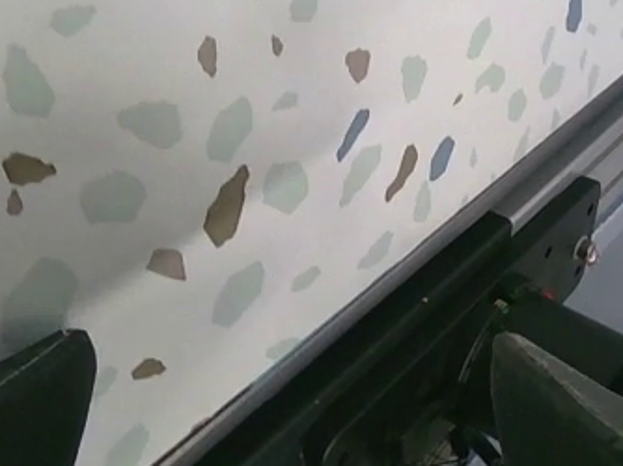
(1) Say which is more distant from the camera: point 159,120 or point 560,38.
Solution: point 560,38
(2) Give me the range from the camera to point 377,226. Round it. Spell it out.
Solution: twenty-three centimetres
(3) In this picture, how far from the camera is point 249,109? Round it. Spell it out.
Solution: seventeen centimetres
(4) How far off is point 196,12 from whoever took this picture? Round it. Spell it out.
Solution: fifteen centimetres
